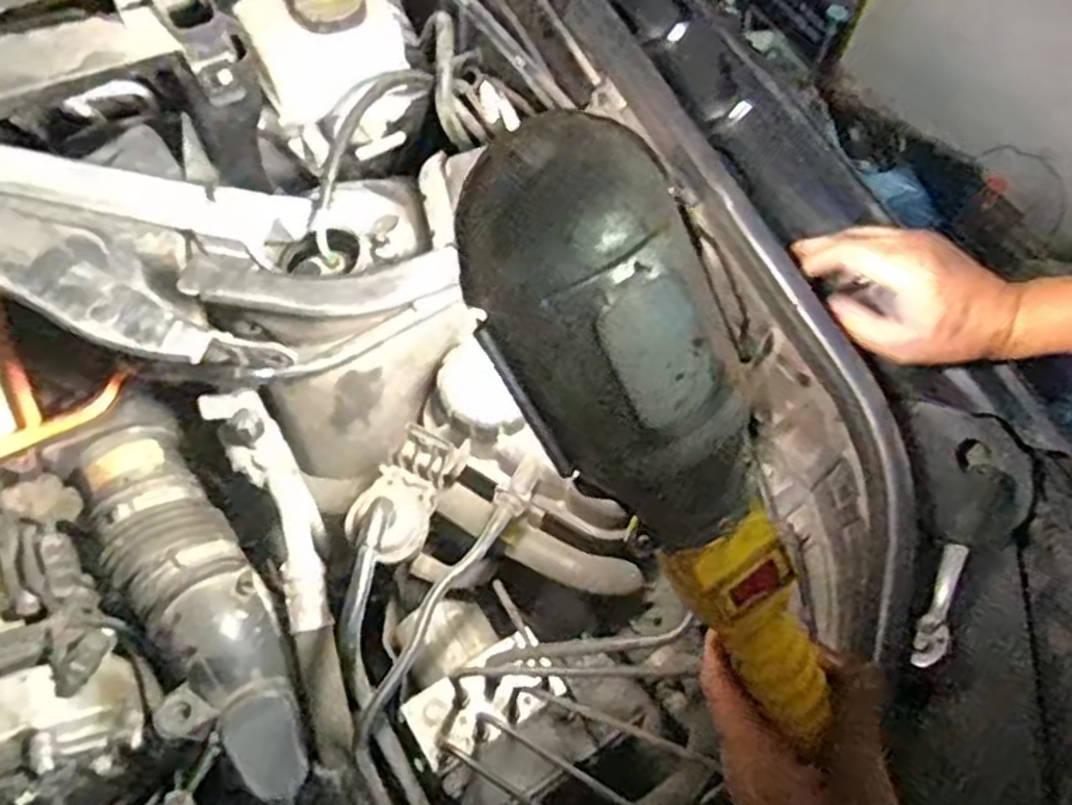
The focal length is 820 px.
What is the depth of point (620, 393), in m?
0.284
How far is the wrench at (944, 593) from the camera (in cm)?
48.9
